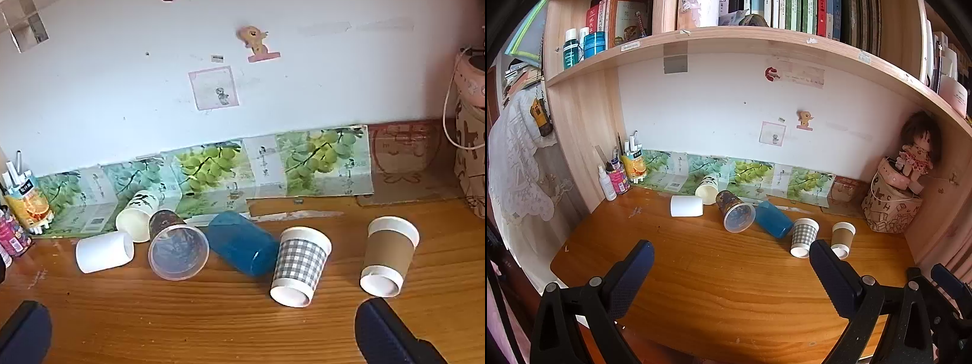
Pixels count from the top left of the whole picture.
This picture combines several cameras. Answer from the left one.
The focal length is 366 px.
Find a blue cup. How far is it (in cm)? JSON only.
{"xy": [241, 249], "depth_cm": 50.1}
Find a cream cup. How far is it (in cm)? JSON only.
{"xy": [134, 223], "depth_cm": 63.8}
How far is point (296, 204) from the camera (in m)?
0.613
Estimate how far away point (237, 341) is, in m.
0.436
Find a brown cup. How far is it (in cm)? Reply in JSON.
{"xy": [388, 258], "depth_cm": 39.0}
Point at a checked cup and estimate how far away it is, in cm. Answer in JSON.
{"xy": [300, 267], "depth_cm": 43.1}
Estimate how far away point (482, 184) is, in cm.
41.3
